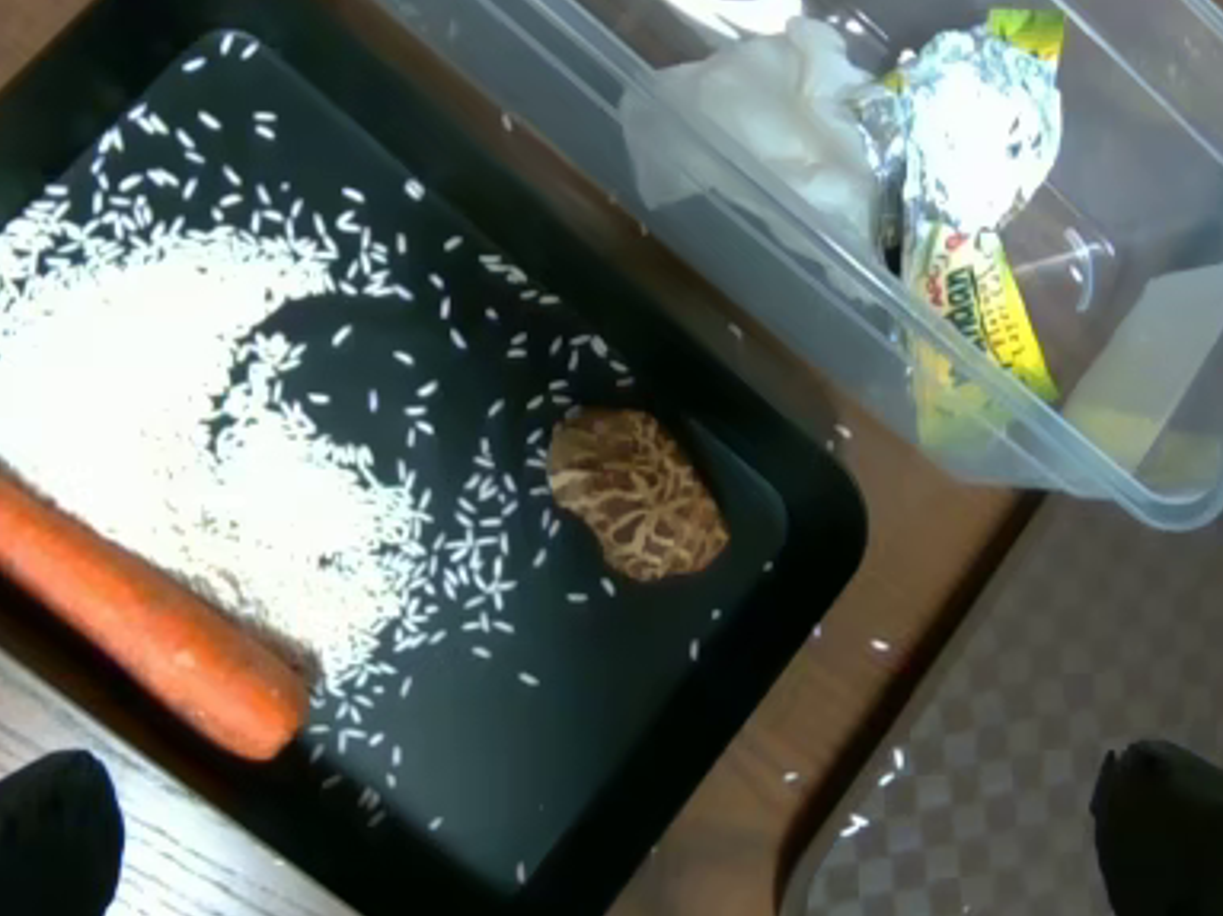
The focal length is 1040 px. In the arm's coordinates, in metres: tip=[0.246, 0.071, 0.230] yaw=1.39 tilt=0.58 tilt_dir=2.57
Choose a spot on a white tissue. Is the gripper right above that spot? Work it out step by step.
White tissue: pixel (771, 84)
Spot straight below the gripper: (422, 595)
Offset right in the picture ≈ 0.108 m
Offset up in the picture ≈ 0.168 m
Picture right, in the arm's axes = (cos(yaw), sin(yaw)) = (cos(1.39), sin(1.39)) = (0.180, 0.984)
Picture up, in the arm's axes = (-sin(yaw), cos(yaw)) = (-0.984, 0.180)
Move = offset right × picture right + offset up × picture up = 0.108 × (0.180, 0.984) + 0.168 × (-0.984, 0.180) = (-0.146, 0.137) m
Target = tip + move = (0.246, 0.071) + (-0.146, 0.137) = (0.100, 0.208) m
Length of the move = √((-0.146)² + 0.137²) = 0.200 m
Lined up (within 0.02 m)? 0.200 ≥ 0.02, so no
